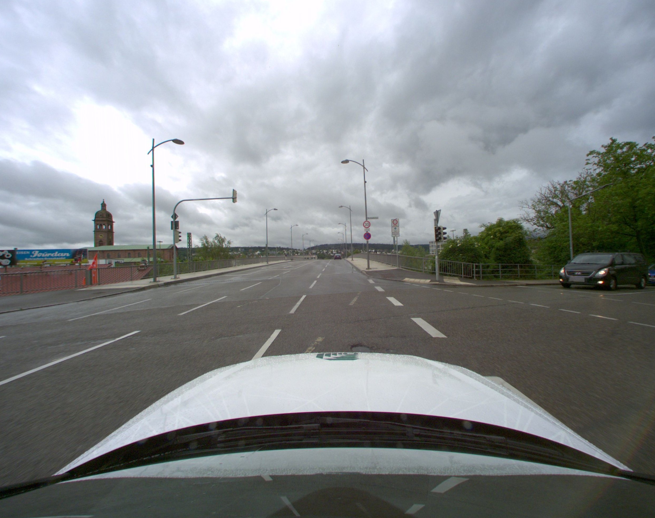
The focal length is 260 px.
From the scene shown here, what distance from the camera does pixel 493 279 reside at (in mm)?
16876

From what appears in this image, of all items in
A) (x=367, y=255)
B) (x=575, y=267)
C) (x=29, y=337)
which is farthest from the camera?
(x=367, y=255)

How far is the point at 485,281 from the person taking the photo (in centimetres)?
1461

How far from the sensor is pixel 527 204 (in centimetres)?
3621

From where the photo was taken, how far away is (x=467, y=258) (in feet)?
55.8

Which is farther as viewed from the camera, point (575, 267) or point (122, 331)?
point (575, 267)

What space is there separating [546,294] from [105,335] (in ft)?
45.9

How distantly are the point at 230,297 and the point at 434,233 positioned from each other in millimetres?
10784

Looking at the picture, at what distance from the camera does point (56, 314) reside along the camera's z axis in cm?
857

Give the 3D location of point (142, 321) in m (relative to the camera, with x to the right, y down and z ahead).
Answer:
(-4.65, 1.54, 6.59)

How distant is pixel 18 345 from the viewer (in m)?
5.05

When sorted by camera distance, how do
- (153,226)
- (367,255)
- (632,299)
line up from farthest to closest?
1. (367,255)
2. (153,226)
3. (632,299)

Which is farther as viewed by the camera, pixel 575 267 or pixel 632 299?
pixel 575 267

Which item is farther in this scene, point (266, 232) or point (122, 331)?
point (266, 232)

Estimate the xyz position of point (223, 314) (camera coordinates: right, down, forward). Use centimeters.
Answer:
(-285, 148, 713)

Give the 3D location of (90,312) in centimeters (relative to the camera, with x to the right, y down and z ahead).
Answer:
(-753, 166, 839)

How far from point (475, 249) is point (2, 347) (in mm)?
20263

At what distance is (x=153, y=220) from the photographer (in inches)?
614

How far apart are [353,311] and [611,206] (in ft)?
74.2

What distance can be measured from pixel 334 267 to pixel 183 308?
63.6ft

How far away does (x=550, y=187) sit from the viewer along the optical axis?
3661 centimetres

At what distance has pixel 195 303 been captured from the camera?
901cm

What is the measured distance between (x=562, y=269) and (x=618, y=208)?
1303 centimetres
